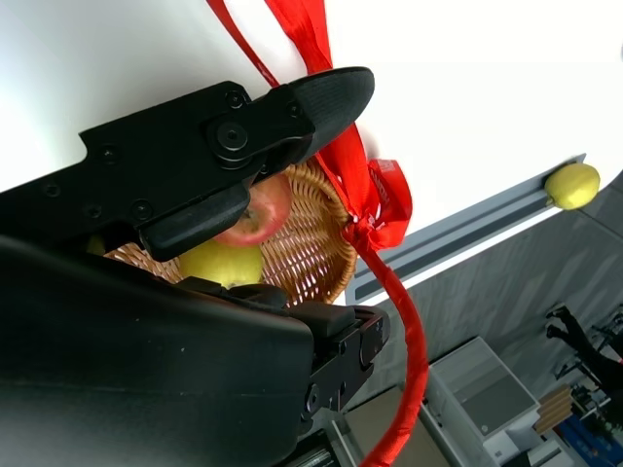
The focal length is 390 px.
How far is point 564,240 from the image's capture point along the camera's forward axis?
80.13 inches

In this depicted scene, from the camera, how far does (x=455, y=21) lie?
0.299 metres

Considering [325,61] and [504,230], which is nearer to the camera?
[325,61]

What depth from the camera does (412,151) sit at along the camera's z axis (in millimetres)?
365

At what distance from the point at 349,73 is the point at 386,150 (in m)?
0.252

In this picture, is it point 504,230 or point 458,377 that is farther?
point 458,377

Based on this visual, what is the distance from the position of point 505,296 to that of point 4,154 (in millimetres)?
2322

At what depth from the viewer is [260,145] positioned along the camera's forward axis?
87 mm

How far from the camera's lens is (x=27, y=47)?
19.0cm

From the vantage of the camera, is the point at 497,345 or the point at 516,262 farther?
the point at 497,345

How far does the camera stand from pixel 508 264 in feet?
6.145

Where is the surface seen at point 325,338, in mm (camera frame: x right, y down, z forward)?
(3, 30, 113)

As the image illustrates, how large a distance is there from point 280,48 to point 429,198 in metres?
0.244

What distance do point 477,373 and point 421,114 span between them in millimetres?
2258

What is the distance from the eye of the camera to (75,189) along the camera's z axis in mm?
68

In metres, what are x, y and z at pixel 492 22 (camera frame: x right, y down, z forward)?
(0.148, -0.178, 0.316)

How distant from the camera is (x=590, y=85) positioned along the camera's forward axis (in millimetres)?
436
